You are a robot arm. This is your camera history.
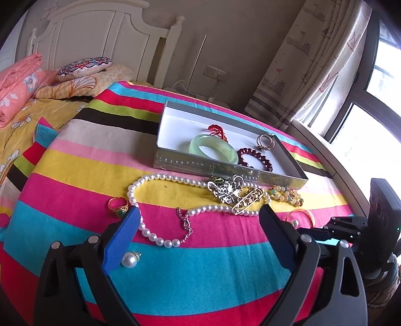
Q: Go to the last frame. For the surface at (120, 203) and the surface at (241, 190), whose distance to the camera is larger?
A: the surface at (241, 190)
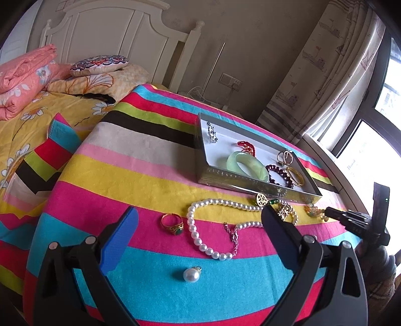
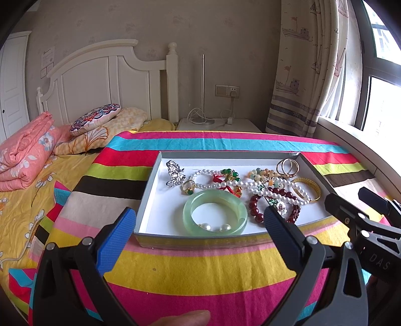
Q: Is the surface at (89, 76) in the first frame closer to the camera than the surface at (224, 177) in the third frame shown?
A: no
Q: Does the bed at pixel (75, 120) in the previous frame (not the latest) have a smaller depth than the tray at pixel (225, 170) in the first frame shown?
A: no
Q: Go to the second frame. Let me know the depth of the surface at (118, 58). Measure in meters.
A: 0.655 metres
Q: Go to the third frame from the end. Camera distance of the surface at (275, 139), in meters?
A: 0.371 metres
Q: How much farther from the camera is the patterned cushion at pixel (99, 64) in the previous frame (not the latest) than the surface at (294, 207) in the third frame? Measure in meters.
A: 0.362 metres
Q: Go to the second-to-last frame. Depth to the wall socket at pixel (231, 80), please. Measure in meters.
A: 1.030 metres
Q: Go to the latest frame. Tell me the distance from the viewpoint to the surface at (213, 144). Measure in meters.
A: 0.380 metres
